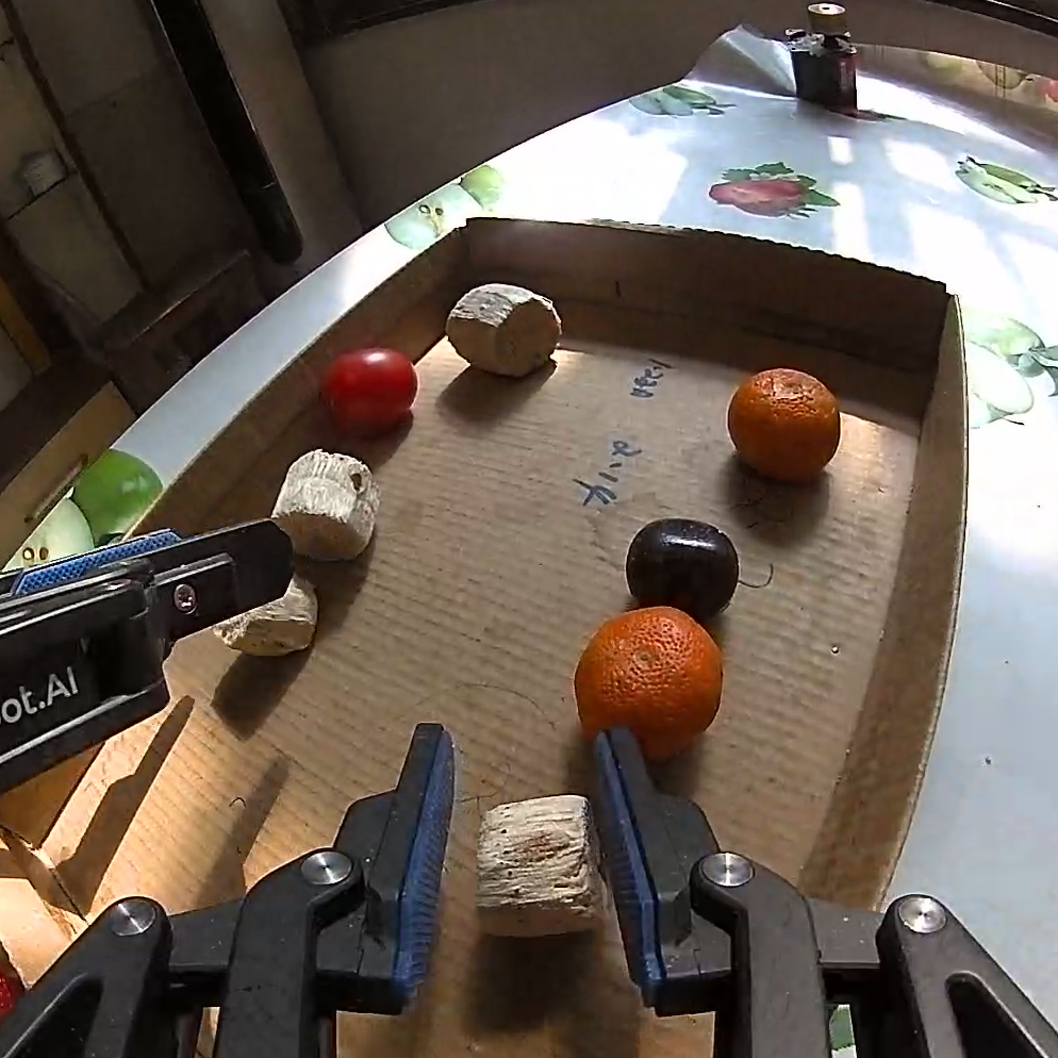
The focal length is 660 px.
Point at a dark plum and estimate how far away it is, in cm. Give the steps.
Position in the image: (682, 565)
Edges: (627, 552), (738, 583)
Span in pixels = sqrt((738 - 627)^2 + (583 - 552)^2) = 115 px
True span ≈ 2.7 cm
Distance = focal length * true span / span in pixels = 660 * 2.7 / 115 = 15.5 cm
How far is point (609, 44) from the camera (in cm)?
100.6
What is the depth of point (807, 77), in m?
0.394
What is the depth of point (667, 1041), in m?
0.103
